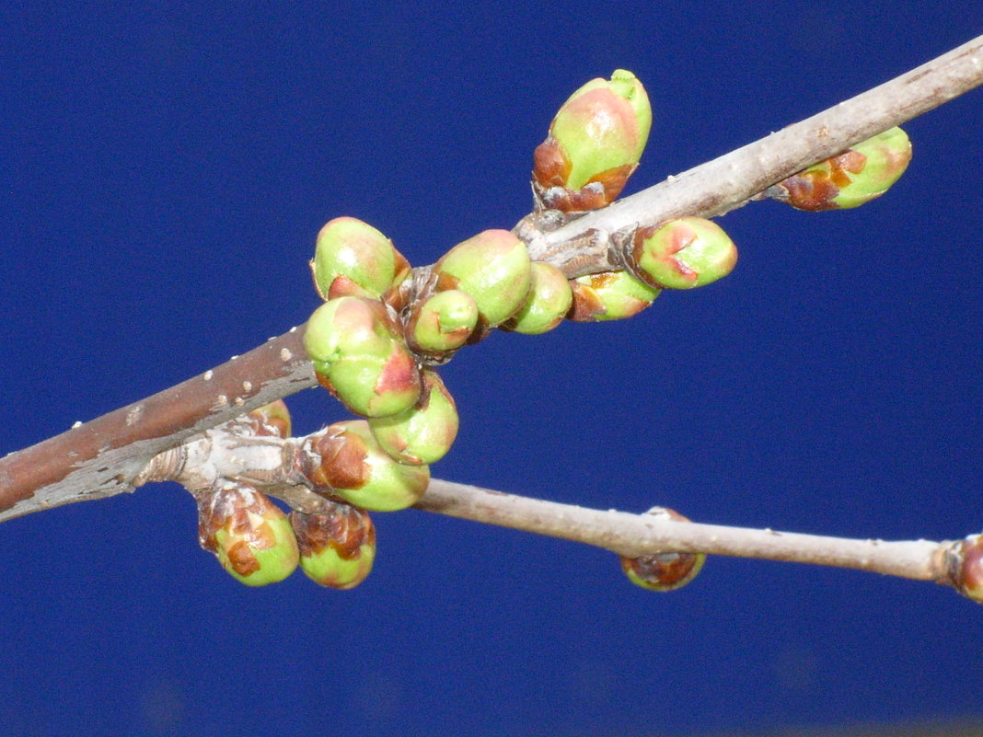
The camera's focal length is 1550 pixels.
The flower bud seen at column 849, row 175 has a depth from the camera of 4.2 in.
